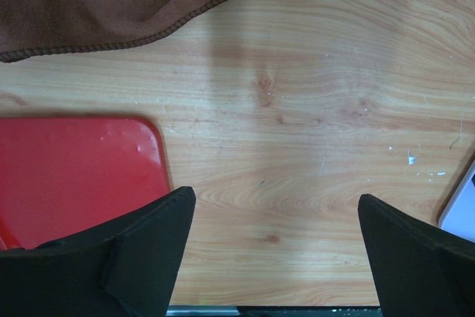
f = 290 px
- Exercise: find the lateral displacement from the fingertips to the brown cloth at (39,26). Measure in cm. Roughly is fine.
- left by 17 cm
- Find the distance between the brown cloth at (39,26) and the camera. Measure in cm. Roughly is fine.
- around 20 cm
